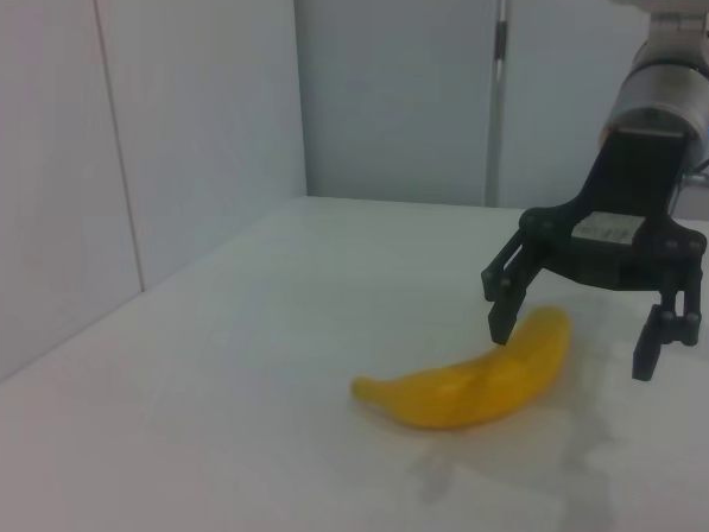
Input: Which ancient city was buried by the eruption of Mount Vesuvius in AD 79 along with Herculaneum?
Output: Pompeii was buried along with Herculaneum.
Input: In this photo, does the surface at 255,526 lie less than 500 mm from the point the shot was taken from? True or false?
Output: true
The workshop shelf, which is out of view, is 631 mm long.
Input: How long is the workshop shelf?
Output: The workshop shelf is 631 mm long.
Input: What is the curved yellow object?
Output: A banana, possibly a toy one
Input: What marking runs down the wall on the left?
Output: A thin dark seam
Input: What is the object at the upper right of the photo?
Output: It is a robot arm with a black gripper.
Input: How far away does the pale panelled wall at 194,95 sit from the point where this was shot, in millimeters?
Output: about 698 mm
Input: Quick one: the surface at 164,128 or the surface at 151,480, which is farther out from the camera?
Output: the surface at 164,128
